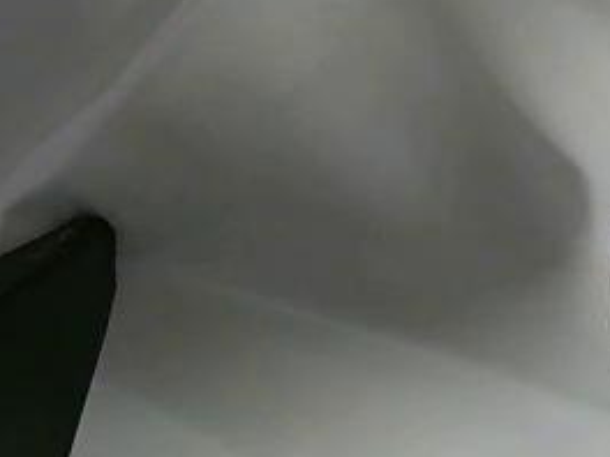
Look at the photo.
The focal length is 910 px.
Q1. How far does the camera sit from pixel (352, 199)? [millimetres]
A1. 153 mm

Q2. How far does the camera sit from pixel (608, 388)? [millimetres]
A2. 187 mm

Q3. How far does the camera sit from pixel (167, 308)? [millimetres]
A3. 163 mm

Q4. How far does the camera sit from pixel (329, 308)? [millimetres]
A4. 167 mm

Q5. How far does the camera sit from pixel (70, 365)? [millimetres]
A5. 140 mm

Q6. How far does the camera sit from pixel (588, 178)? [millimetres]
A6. 155 mm

